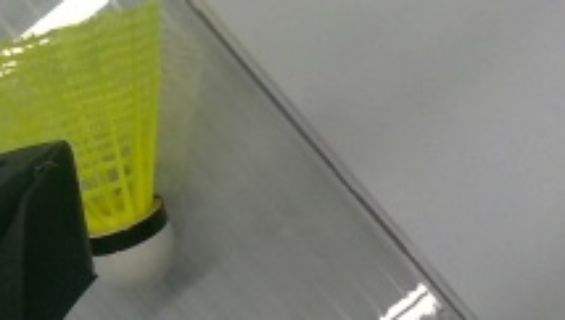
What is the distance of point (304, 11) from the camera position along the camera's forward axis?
191mm

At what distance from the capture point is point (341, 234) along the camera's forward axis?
0.194 metres

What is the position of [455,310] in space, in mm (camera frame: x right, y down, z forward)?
(61, 53, 193)

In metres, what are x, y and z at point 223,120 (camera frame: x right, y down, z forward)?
(-0.019, -0.013, 0.193)

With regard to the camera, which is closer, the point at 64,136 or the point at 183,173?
the point at 64,136

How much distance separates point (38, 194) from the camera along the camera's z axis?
7.9cm

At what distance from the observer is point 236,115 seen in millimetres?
193

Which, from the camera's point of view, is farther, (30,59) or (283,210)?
(283,210)

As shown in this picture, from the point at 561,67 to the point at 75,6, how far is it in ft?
0.532

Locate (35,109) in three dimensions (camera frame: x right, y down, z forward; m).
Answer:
(-0.059, -0.012, 0.147)

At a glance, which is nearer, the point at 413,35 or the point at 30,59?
the point at 30,59

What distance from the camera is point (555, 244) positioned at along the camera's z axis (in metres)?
0.192

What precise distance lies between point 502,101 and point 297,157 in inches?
2.87

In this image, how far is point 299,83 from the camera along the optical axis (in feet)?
0.630

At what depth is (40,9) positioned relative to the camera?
0.636 ft

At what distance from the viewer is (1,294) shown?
70 mm

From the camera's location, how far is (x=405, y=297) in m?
0.194

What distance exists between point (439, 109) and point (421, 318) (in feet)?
0.239

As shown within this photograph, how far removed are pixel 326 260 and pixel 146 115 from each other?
76 millimetres
